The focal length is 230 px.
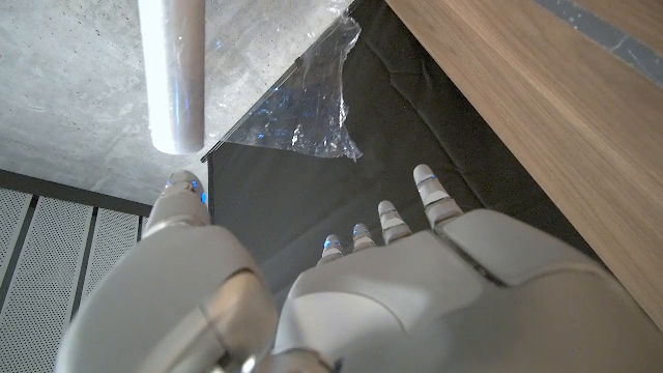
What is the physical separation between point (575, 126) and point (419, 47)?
447 millimetres

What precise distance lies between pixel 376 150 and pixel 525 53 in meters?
0.327

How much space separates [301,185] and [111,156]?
3.218ft

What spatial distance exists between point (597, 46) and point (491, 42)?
0.147m

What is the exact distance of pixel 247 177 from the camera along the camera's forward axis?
2.692ft

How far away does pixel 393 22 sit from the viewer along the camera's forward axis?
67.2cm

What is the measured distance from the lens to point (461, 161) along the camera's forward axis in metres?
0.471

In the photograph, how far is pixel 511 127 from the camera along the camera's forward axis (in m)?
0.373

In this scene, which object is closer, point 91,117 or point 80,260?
point 91,117

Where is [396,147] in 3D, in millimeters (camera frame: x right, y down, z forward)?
(165, -98, 546)

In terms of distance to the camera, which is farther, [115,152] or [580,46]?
[115,152]

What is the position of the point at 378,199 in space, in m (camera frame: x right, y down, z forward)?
(0.119, 0.014, 0.528)

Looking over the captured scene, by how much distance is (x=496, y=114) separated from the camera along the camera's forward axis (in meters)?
0.395

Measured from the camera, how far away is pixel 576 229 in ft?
1.117

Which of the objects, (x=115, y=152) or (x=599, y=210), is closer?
(x=599, y=210)

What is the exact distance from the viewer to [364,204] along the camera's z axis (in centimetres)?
54.2

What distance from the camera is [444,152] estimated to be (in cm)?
49.1

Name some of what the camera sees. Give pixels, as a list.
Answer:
- roll [174, 73]
